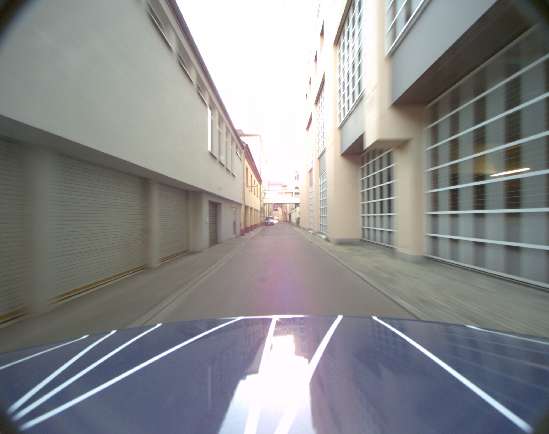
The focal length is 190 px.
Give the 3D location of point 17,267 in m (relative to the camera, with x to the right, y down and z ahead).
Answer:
(-3.84, 0.72, 2.86)

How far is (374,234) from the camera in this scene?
8.57 metres

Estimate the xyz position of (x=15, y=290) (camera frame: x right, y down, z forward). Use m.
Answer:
(-3.86, 1.05, 2.86)

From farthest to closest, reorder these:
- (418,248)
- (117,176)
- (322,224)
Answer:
(322,224), (418,248), (117,176)

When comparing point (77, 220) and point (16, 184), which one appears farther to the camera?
point (77, 220)

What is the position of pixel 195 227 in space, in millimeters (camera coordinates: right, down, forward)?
(-3471, 353, 8314)

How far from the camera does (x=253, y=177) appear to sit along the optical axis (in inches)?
951

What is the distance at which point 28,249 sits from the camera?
291 cm

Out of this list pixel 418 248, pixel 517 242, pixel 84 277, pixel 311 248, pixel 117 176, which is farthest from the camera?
pixel 311 248

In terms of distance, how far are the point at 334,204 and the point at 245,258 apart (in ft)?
17.3

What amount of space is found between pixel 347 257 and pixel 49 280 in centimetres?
787

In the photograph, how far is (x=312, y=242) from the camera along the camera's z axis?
11.7m

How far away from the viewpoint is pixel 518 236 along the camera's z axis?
3411 millimetres

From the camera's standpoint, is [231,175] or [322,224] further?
[322,224]

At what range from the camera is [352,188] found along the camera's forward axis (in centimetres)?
987

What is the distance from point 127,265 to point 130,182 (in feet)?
7.23

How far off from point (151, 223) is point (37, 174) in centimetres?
278

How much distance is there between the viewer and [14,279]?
112 inches

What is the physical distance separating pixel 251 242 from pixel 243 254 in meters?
3.84

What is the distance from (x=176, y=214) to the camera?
7407 millimetres

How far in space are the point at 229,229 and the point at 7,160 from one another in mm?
10275

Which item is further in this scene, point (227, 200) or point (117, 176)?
point (227, 200)

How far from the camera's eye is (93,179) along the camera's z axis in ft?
13.4
